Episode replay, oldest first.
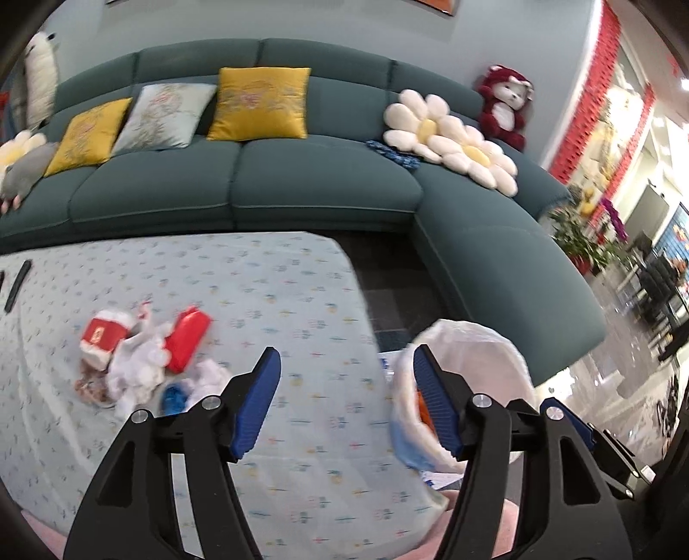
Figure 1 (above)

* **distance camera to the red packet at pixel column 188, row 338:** 30.2cm
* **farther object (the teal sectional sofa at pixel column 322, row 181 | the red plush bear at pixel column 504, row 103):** The red plush bear
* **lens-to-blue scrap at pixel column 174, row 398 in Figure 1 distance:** 24.9cm
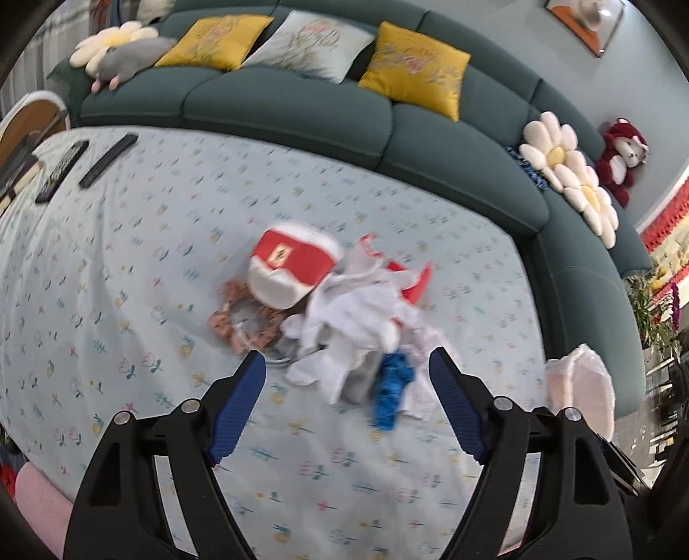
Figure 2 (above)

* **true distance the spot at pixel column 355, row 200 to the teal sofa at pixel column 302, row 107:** 52.2cm
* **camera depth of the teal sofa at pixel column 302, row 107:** 68.1cm
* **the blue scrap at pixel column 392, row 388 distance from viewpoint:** 23.4cm
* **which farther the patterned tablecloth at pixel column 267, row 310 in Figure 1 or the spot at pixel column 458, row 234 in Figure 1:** The spot at pixel column 458, row 234 in Figure 1
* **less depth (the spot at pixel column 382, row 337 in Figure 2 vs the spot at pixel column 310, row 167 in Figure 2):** The spot at pixel column 382, row 337 in Figure 2
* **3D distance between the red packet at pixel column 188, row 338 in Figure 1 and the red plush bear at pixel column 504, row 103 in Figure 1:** 206.1cm
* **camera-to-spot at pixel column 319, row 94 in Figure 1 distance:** 108.3cm
